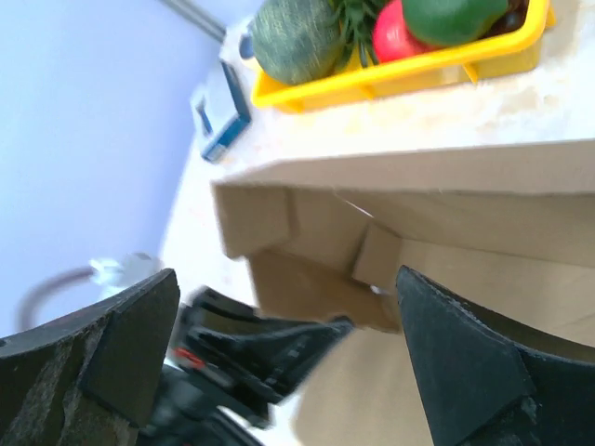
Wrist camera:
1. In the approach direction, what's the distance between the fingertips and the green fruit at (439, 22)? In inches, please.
9.6 in
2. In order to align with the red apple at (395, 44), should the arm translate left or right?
Right
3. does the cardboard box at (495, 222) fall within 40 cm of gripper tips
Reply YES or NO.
YES
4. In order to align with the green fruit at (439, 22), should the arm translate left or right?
Right
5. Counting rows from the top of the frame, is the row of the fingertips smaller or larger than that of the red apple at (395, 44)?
Larger
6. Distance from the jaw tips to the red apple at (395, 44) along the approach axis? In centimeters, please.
29.4 cm
